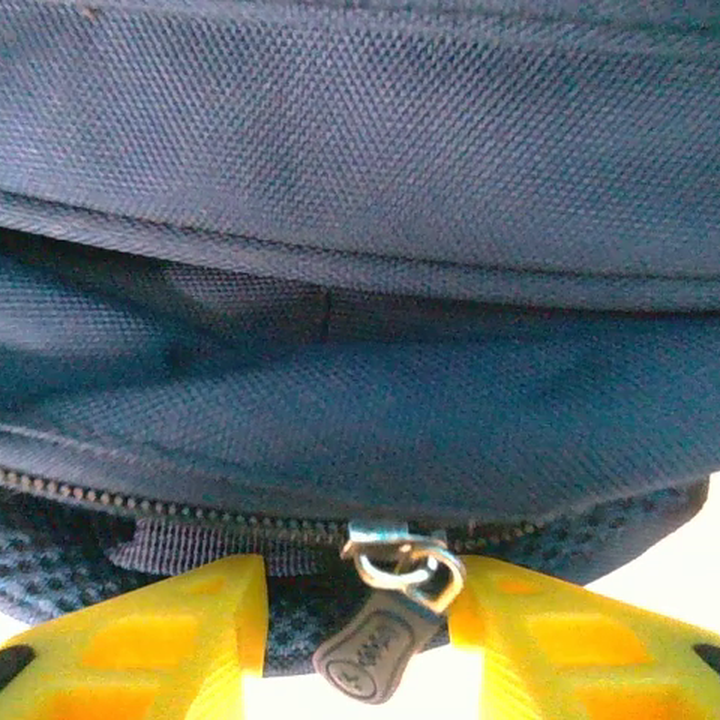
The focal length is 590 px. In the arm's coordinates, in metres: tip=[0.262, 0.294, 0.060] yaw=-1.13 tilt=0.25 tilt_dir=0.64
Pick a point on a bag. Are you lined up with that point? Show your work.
Bag: pixel (134, 356)
Spot straight below the gripper: (357, 584)
Gap right in the image ≈ -0.032 m
Gap up in the image ≈ 0.038 m
Image right, in the arm's axes = (cos(yaw), sin(yaw)) = (cos(-1.13), sin(-1.13)) = (0.427, -0.904)
Image up, in the arm's axes = (-sin(yaw), cos(yaw)) = (0.904, 0.427)
Move = gap right × image right + gap up × image up = -0.032 × (0.427, -0.904) + 0.038 × (0.904, 0.427) = (0.021, 0.045) m
Target = tip + move = (0.262, 0.294) + (0.021, 0.045) = (0.283, 0.339) m
Length of the move = √(0.021² + 0.045²) = 0.050 m
Lined up (within 0.02 m)? 0.050 ≥ 0.02, so no
